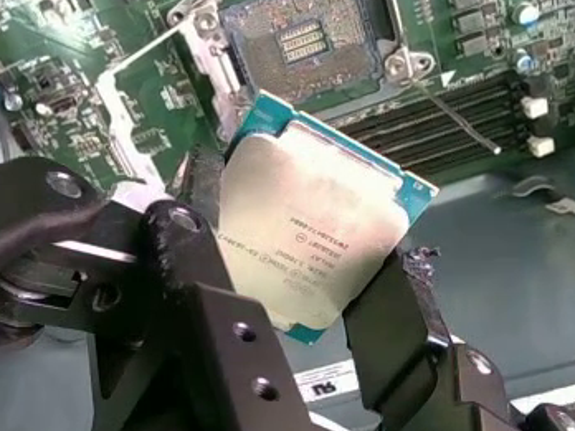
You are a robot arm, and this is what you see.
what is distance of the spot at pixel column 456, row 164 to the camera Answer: 0.322 metres from the camera.
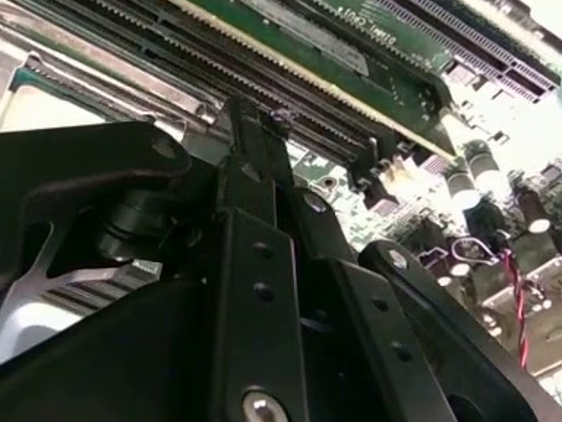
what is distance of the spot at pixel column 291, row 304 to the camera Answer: 0.085 metres from the camera.
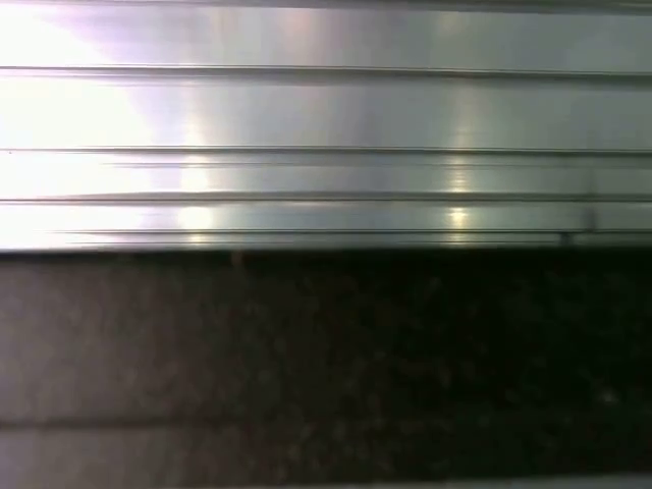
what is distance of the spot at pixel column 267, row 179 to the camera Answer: 0.199 metres from the camera.
